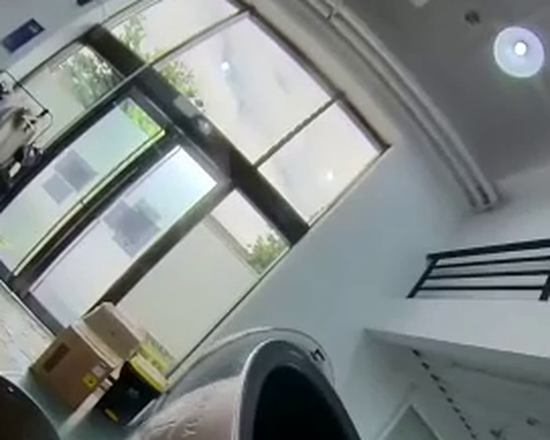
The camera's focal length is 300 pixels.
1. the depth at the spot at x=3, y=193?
About 270.7 centimeters
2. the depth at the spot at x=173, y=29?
About 441.9 centimeters
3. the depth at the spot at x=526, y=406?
About 250.7 centimeters
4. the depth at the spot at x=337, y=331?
About 366.8 centimeters
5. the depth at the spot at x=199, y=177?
About 390.9 centimeters
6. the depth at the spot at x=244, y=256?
About 385.3 centimeters
